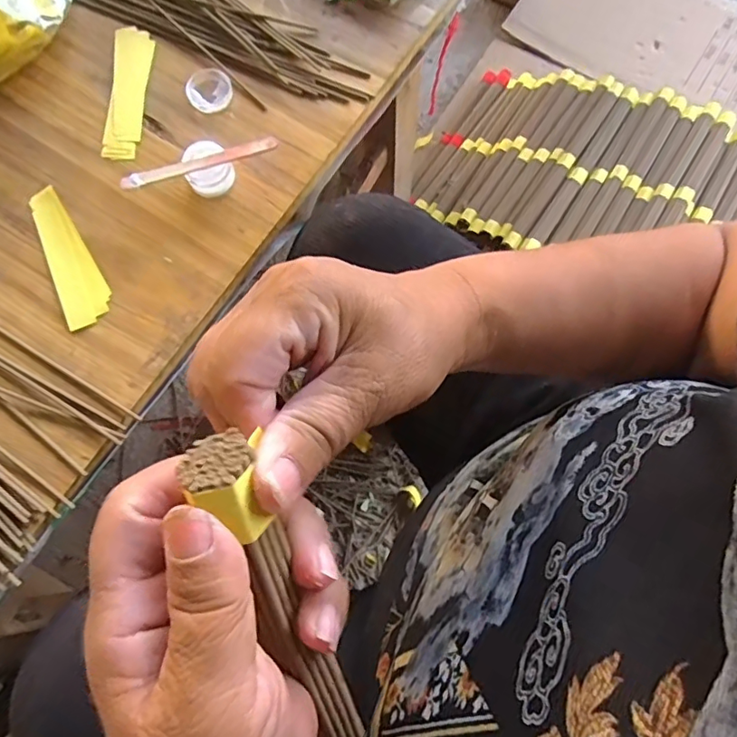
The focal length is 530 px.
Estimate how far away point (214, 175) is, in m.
0.412
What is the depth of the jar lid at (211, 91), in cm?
45.5
